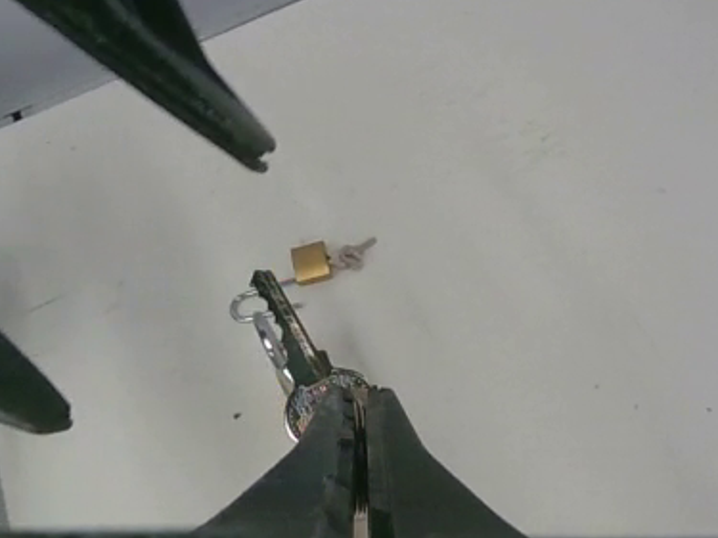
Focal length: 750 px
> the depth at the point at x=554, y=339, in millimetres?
About 510 mm
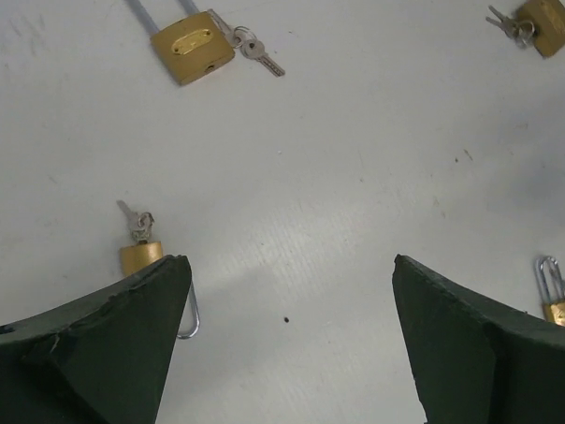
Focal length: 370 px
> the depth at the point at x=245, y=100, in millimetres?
About 331 mm
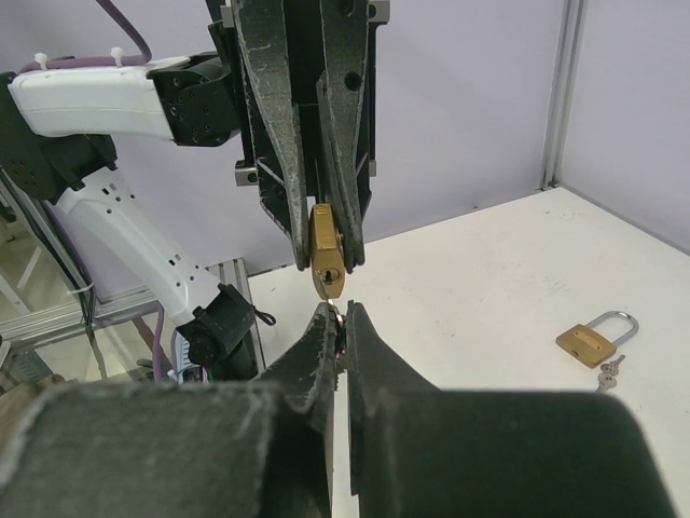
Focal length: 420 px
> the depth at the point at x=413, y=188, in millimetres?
About 899 mm
